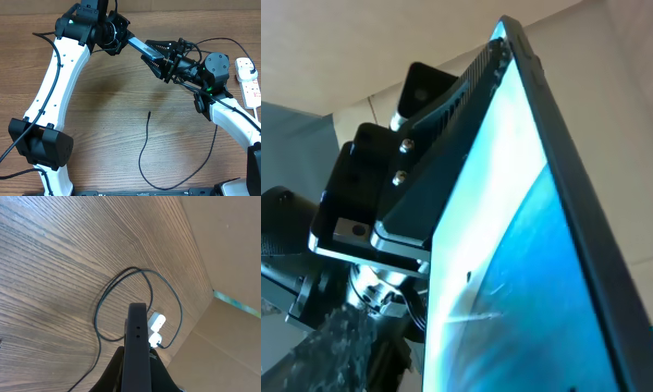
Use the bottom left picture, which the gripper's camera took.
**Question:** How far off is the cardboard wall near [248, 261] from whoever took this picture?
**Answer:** 47.9cm.

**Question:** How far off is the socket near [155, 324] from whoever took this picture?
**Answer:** 57.1cm.

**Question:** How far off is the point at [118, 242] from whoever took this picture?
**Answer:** 37.4cm.

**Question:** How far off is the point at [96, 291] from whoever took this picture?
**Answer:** 39.3cm.

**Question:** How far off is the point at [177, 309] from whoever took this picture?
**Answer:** 68.6cm.

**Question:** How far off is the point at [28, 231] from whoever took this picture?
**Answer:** 26.4cm.

